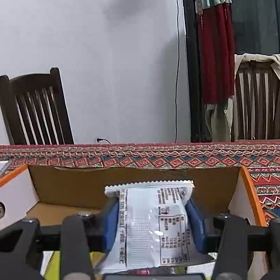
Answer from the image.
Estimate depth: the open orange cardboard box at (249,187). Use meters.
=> about 0.26 metres
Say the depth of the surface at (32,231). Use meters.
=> about 0.08 metres
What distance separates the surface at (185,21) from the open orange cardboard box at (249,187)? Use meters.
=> about 1.60 metres
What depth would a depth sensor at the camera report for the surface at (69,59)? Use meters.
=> about 1.36 metres
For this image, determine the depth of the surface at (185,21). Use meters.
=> about 1.60 metres
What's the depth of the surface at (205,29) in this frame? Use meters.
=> about 1.35 metres
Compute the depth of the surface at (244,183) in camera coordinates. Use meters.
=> about 0.28 metres
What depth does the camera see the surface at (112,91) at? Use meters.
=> about 1.94 metres
